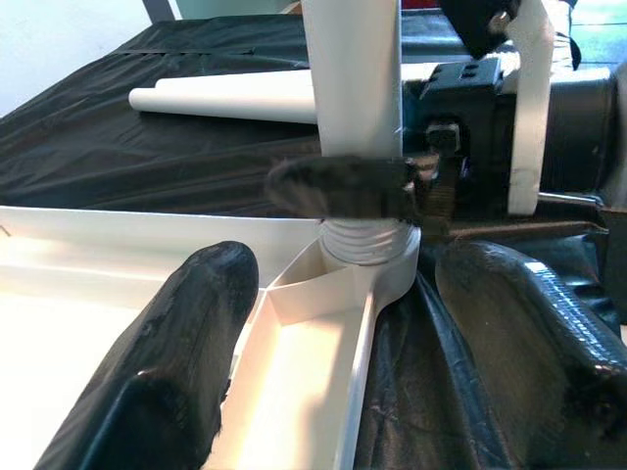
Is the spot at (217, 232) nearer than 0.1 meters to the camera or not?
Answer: nope
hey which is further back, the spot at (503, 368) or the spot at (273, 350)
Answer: the spot at (273, 350)
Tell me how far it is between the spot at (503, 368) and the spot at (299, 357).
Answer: approx. 0.112 meters
